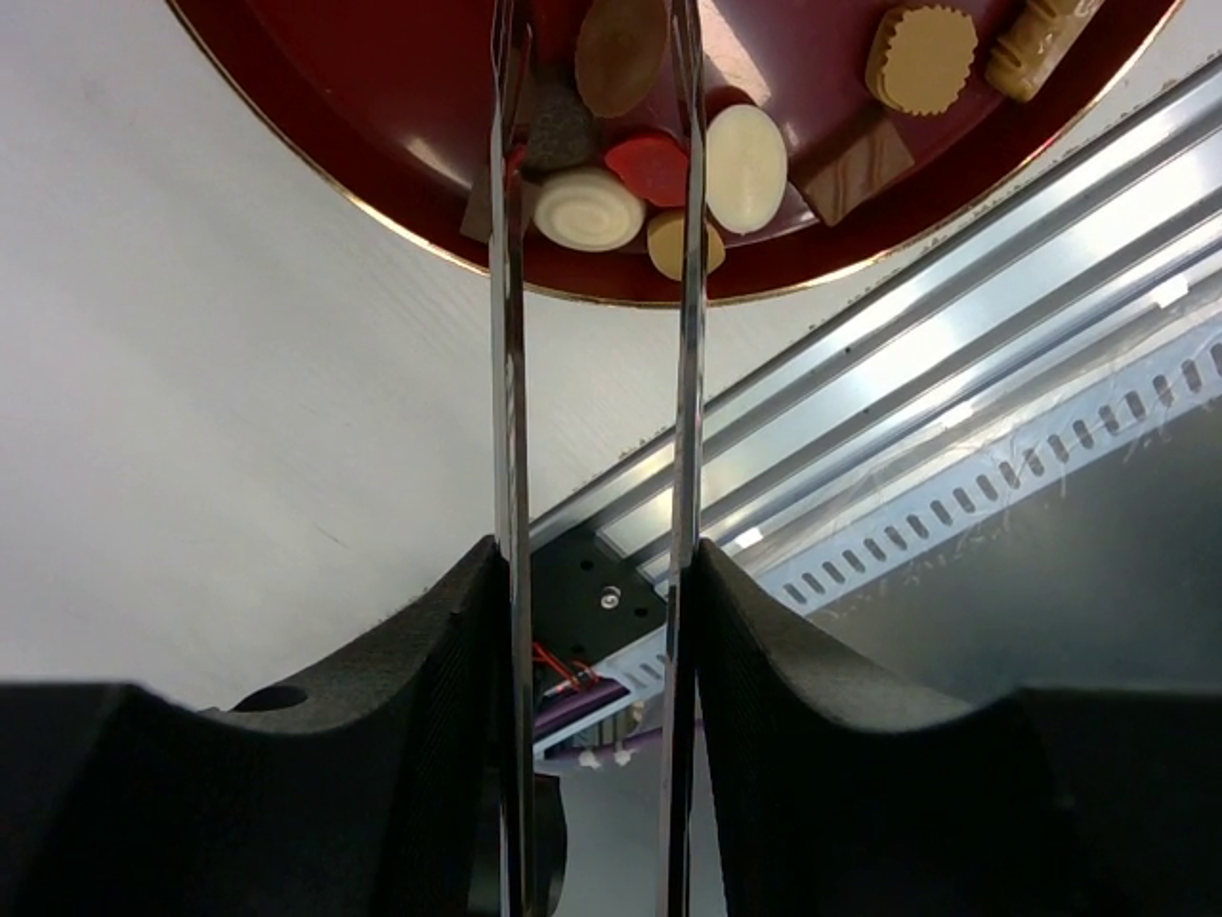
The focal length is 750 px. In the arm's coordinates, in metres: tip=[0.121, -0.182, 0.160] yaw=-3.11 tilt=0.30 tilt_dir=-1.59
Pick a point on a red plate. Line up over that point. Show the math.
Red plate: at (375, 86)
Spot straight below the gripper: (592, 315)
Offset right in the picture: about -0.067 m
Offset up in the picture: about 0.068 m
Picture right, in the arm's axes = (cos(yaw), sin(yaw)) = (cos(-3.11), sin(-3.11)) = (-1.000, -0.032)
Picture up, in the arm's axes = (-sin(yaw), cos(yaw)) = (0.032, -1.000)
Move = offset right * picture right + offset up * picture up = -0.067 * (-1.000, -0.032) + 0.068 * (0.032, -1.000) = (0.069, -0.066) m
New position = tip + move = (0.121, -0.182) + (0.069, -0.066) = (0.190, -0.248) m
Length of the move = sqrt(0.069^2 + (-0.066)^2) = 0.095 m
Lined up already (within 0.02 m)? 0.095 >= 0.02, so no
